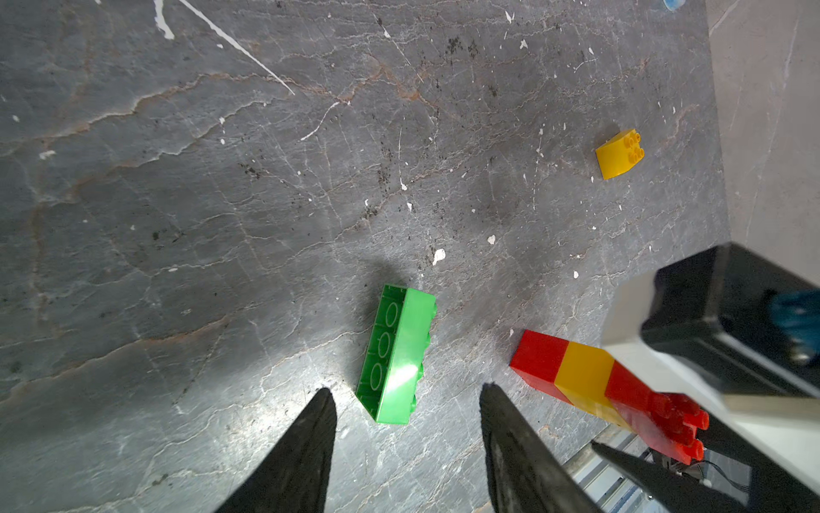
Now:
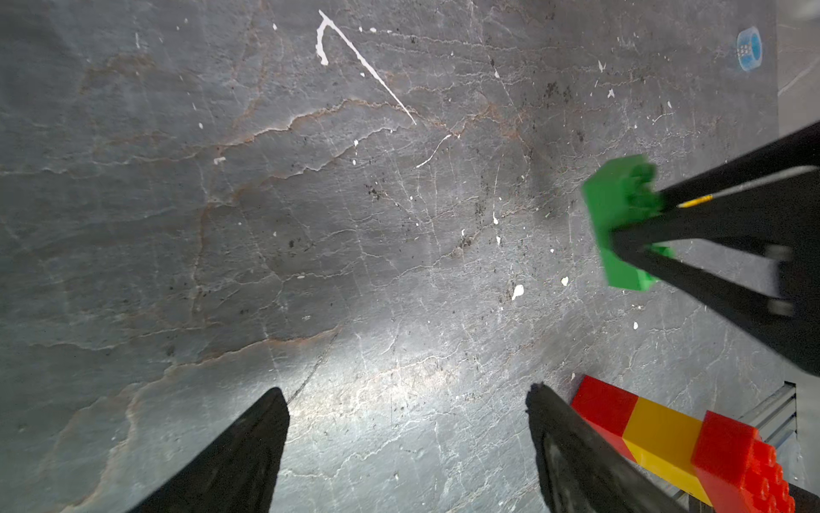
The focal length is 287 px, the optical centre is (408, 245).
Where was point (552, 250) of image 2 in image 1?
[474, 210]
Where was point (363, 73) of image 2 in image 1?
[220, 44]
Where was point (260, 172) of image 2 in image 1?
[103, 163]
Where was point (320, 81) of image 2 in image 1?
[166, 57]
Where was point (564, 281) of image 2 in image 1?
[491, 240]
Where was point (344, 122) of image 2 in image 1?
[203, 99]
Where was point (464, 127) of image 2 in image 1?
[354, 93]
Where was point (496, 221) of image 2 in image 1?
[404, 187]
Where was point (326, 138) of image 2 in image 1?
[183, 119]
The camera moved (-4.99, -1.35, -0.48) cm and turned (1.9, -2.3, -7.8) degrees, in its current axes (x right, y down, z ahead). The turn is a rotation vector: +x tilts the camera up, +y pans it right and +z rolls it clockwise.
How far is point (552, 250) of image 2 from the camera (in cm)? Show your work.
Same point in image 1: (474, 210)
Lens distortion: small
Corrected for the turn = (474, 210) rotated by (-1.9, 2.3, 7.8) degrees = (490, 229)
Disparity in x = 490 - 552 = -62 px
Pixels from centre = 490 - 408 = 82 px
Depth = (focal length * move right - pixels from centre * move ahead) / disparity = (287 * (-4.99) - 82 * (-0.48)) / (-62) = (-1432.13 - (-39.36)) / (-62) = -1392.77 / (-62) = 22.5 cm
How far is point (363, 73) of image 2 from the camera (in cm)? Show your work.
Same point in image 1: (220, 44)
Lens distortion: small, but non-square pixels can throw off triangulation
Depth by eye ~ 15.2 cm
